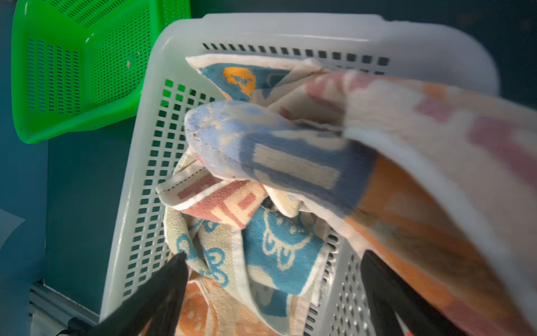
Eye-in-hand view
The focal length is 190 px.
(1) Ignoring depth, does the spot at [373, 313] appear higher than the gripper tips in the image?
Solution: No.
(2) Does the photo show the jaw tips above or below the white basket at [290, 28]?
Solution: Below.
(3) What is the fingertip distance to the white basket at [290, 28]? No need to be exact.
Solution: Approximately 15 centimetres.
